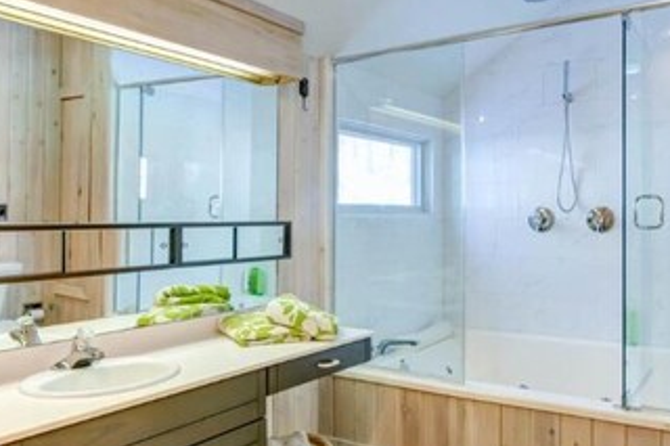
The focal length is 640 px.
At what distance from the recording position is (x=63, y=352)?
2.09 m

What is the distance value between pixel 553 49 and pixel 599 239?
3.72 feet

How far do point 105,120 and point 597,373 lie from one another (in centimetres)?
286

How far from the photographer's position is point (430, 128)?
385cm

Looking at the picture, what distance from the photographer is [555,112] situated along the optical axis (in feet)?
12.4

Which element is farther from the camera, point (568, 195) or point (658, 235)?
point (568, 195)

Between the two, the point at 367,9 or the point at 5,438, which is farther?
the point at 367,9

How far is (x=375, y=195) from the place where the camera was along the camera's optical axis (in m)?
3.68

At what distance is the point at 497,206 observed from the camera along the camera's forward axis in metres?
4.01

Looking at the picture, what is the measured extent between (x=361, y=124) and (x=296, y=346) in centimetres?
154

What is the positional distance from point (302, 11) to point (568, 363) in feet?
7.86

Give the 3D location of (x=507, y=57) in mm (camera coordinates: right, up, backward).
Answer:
(1052, 986, -3967)

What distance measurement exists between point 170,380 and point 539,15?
302cm

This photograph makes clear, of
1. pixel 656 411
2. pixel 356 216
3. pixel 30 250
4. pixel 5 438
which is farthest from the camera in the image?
pixel 356 216

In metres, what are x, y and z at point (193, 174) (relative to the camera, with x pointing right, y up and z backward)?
(-0.58, 0.19, -2.67)

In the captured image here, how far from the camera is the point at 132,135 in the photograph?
241 cm

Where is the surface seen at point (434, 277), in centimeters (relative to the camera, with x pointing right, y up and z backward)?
(60, -34, -380)

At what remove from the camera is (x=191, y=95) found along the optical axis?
268cm

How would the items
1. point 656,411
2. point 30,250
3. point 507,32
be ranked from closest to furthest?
1. point 30,250
2. point 656,411
3. point 507,32

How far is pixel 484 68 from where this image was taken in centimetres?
403

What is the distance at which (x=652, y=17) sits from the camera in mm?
3081

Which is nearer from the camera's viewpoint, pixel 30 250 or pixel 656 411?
pixel 30 250

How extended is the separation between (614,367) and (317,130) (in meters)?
2.07
